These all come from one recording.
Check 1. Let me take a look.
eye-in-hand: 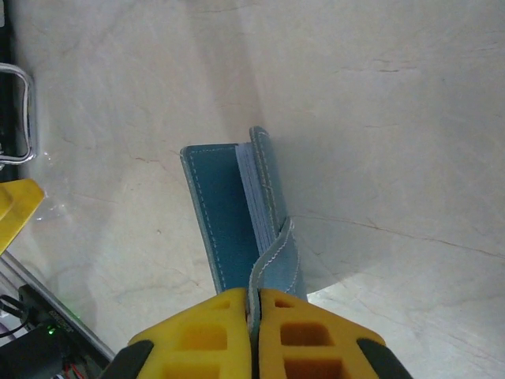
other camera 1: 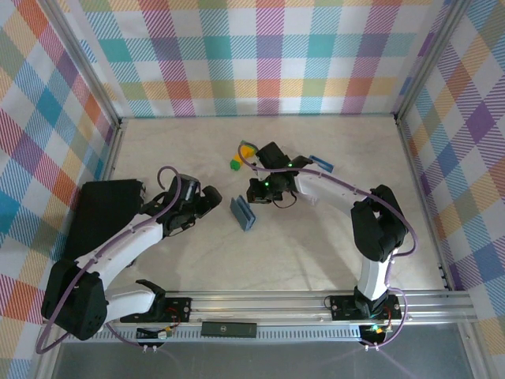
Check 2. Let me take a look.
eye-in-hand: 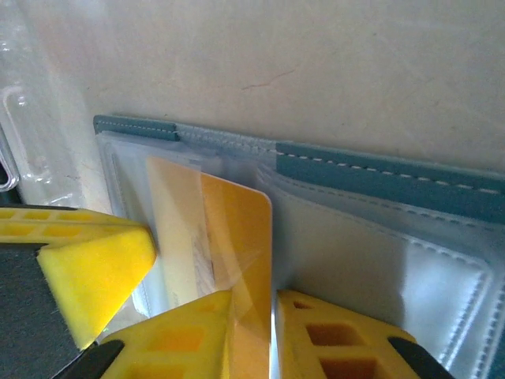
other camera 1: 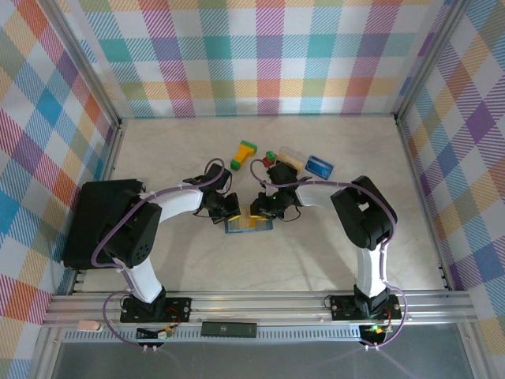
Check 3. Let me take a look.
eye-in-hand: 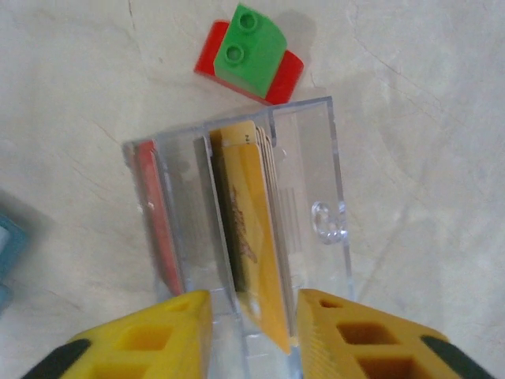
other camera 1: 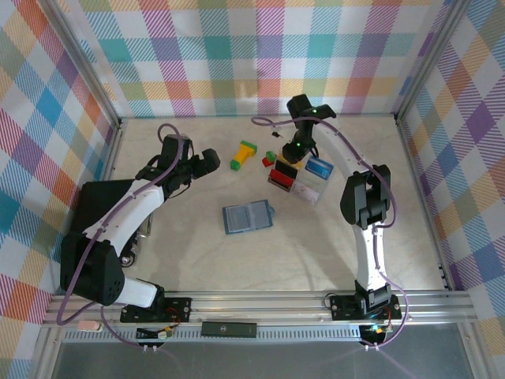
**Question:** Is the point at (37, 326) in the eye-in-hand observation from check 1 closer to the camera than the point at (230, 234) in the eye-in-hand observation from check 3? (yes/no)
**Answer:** No.

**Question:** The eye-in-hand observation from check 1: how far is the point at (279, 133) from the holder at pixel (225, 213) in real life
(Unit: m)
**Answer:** 0.072 m.

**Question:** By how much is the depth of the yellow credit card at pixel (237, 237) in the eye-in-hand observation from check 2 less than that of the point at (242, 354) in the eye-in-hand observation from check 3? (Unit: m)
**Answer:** 0.138 m.

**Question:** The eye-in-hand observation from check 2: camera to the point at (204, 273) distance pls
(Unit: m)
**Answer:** 0.105 m.

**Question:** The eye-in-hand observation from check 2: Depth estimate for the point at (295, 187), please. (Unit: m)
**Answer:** 0.076 m.

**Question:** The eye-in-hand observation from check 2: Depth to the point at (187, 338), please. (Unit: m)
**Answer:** 0.071 m.

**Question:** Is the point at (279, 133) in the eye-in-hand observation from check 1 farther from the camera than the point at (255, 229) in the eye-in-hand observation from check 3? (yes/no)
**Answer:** Yes.

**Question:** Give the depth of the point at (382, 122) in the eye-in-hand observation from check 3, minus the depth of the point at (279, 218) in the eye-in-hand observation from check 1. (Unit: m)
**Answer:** 0.048 m.

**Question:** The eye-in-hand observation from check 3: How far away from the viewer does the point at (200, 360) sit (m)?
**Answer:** 0.079 m.

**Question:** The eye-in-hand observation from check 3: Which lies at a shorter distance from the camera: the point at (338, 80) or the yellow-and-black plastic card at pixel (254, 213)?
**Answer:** The yellow-and-black plastic card at pixel (254, 213).

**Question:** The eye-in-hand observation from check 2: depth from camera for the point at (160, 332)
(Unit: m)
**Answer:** 0.069 m.

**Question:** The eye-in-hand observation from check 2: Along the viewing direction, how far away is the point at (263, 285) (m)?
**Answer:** 0.086 m.

